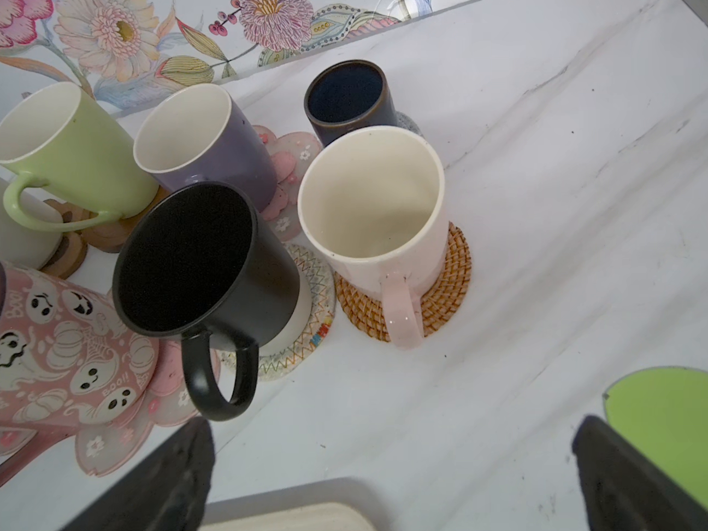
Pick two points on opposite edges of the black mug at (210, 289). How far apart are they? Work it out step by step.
True span ~ 10.3 cm
Edges: (147, 214), (259, 347)
Span in the image = sqrt((259 - 147)**2 + (347 - 214)**2) = 174 px
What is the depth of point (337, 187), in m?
0.229
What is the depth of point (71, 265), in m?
0.369
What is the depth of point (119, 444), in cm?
27.4
